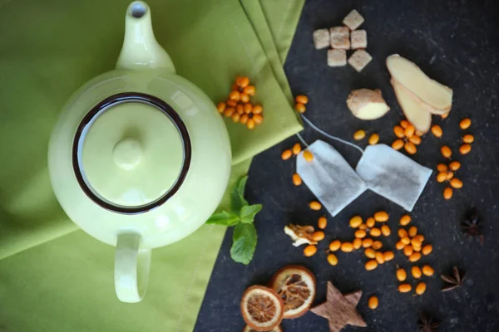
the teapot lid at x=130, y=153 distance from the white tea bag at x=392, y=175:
288 millimetres
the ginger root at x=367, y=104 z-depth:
723 millimetres
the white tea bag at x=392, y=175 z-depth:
741 millimetres
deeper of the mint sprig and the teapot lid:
the mint sprig
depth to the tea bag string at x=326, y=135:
740 millimetres
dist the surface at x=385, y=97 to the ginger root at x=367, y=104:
28 millimetres
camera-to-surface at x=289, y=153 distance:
734 millimetres
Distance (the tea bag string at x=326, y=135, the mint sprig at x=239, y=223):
115 millimetres
